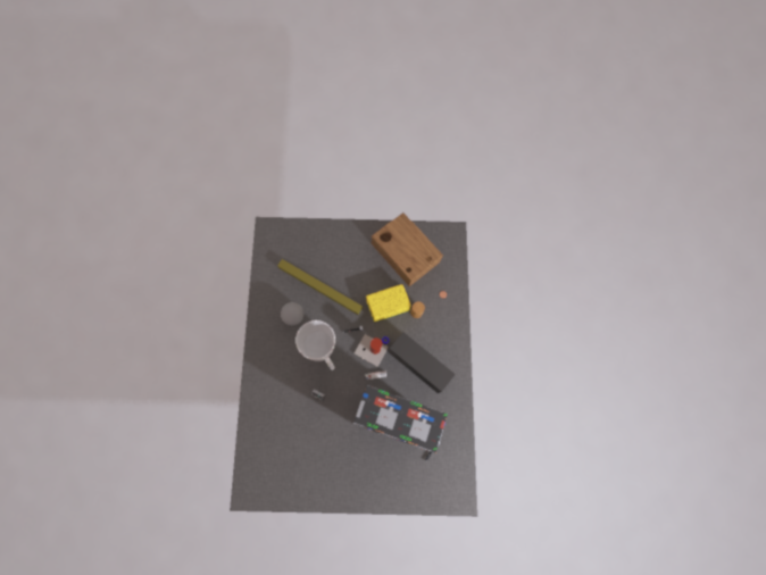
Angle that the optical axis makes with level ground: 73°
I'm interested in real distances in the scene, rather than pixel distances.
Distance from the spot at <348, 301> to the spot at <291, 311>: 14.5 centimetres
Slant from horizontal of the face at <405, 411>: 0°
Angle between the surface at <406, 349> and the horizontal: 0°
